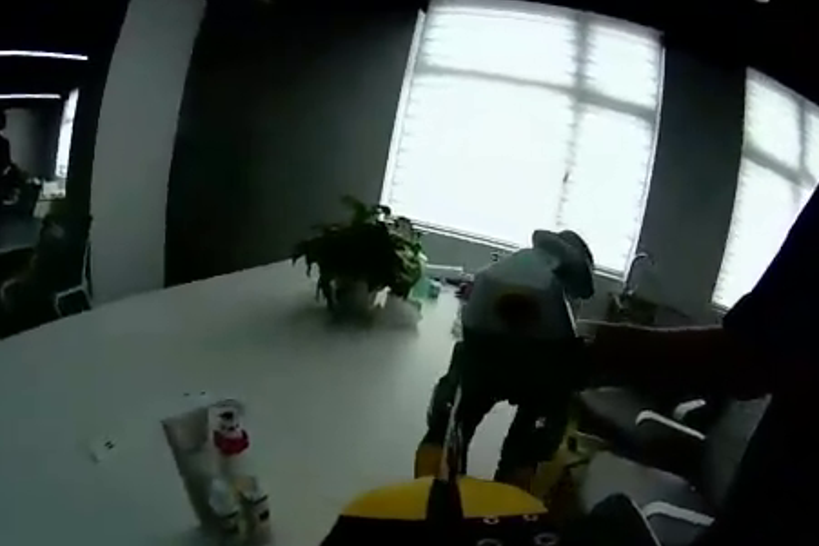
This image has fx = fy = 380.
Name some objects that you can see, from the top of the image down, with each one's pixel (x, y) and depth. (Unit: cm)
green potted plant: [373, 251]; 111.5 cm
office chair: [607, 414]; 152.3 cm
bottle with red label: [229, 438]; 37.3 cm

